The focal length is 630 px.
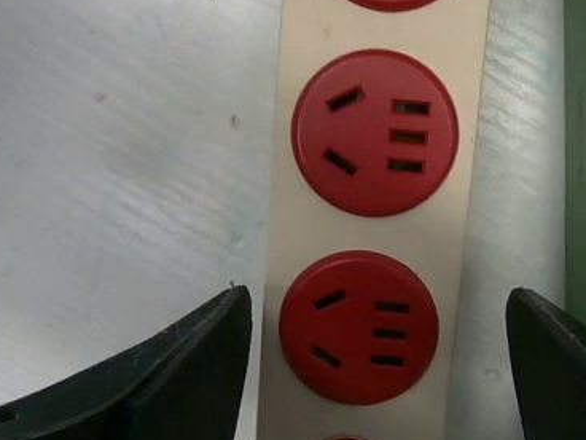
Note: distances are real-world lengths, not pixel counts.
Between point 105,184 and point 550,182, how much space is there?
12.1 centimetres

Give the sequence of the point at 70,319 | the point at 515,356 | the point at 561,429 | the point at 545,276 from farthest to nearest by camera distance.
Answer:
the point at 70,319 > the point at 545,276 > the point at 515,356 > the point at 561,429

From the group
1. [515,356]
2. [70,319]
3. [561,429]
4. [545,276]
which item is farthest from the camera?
[70,319]

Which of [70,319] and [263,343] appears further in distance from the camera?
[70,319]

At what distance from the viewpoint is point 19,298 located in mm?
187

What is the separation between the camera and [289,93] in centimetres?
14.1

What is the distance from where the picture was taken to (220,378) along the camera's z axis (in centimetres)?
12.6

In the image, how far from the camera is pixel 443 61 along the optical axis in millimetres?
135

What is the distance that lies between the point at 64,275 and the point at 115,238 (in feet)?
0.060

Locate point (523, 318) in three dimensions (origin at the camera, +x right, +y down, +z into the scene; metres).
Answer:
(0.050, 0.021, 0.130)

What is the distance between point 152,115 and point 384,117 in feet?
0.228

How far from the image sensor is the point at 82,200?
0.181 meters

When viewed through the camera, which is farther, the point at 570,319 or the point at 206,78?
the point at 206,78

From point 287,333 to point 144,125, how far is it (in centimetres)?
7.1

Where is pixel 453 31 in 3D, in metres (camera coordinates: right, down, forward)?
(0.035, -0.041, 0.134)

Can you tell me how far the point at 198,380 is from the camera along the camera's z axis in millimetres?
112

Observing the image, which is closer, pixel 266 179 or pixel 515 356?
pixel 515 356

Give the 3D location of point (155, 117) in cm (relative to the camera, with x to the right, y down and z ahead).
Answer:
(-3.6, -2.7, 17.4)

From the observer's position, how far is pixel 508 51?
0.159m

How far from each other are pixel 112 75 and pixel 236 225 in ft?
0.168

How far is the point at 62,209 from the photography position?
0.596 feet

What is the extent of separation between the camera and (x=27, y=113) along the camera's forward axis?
179mm
